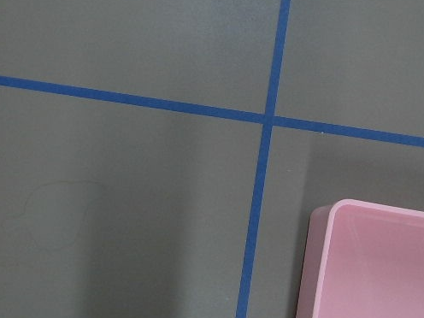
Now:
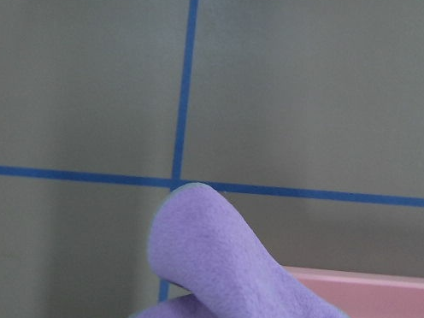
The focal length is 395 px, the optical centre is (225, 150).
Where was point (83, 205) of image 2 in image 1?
[171, 135]
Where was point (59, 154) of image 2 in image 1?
[148, 80]
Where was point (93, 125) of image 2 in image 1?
[185, 52]
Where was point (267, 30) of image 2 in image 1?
out of view
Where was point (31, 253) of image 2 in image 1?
[115, 181]
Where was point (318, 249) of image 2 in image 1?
[421, 201]
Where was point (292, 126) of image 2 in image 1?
[400, 66]
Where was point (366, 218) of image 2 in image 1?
out of view
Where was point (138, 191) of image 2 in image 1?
[228, 124]
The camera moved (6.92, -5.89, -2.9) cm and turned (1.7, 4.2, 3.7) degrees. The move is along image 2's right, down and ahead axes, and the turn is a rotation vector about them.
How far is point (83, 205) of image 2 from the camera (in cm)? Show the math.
Match in image 1: (171, 135)
Lens distortion: small
Corrected for the turn = (171, 135) rotated by (-1.7, -4.2, -3.7) degrees = (141, 151)
Disparity in x = 141 - 83 = 58 px
Pixels from centre = 141 - 225 = -84 px
Depth = (focal length * move right - pixels from centre * move ahead) / disparity = (395 * 6.92 - (-84) * (-2.9)) / 58 = (2733.4 - 243.6) / 58 = 2489.8 / 58 = 42.9 cm
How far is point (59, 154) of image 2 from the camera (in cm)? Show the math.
Match in image 1: (148, 80)
Lens distortion: small
Corrected for the turn = (148, 80) rotated by (-1.7, -4.2, -3.7) degrees = (114, 97)
Disparity in y = 97 - 154 = -57 px
Pixels from centre = 97 - 150 = -53 px
Depth = (focal length * move down - pixels from centre * move ahead) / disparity = (395 * (-5.89) - (-53) * (-2.9)) / (-57) = (-2326.55 - 153.7) / (-57) = -2480.25 / (-57) = 43.5 cm
